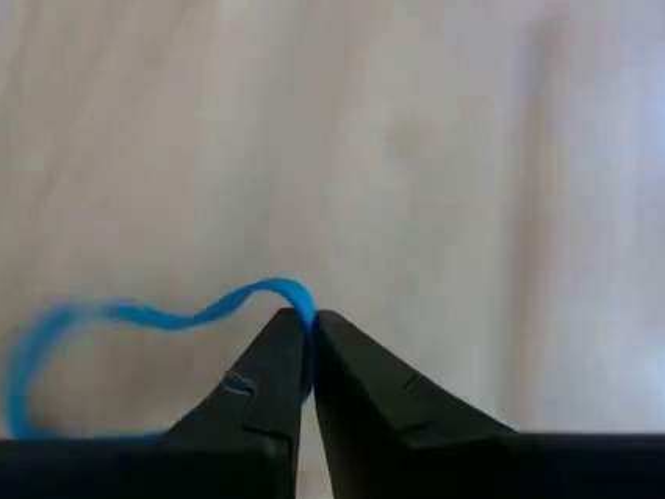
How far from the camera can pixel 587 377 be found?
0.143 meters

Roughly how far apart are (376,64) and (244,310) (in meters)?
0.073

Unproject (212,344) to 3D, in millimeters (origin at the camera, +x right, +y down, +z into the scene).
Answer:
(-28, 22, 117)

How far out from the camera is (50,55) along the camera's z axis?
11.4 centimetres

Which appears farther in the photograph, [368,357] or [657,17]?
[657,17]

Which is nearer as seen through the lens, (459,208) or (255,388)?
(255,388)

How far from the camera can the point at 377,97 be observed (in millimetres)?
135

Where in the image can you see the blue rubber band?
[293,297]

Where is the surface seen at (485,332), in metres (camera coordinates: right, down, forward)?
(0.039, 0.021, 0.136)

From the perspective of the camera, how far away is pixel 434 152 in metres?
0.138

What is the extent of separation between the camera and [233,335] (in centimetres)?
11.9

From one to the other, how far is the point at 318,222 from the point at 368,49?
49 millimetres

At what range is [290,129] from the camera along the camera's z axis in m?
0.128

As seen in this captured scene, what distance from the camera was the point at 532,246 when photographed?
14.3 centimetres

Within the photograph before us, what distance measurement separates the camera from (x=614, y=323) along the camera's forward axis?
0.147 m

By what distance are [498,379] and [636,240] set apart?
0.057 meters

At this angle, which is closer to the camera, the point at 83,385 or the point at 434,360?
the point at 83,385
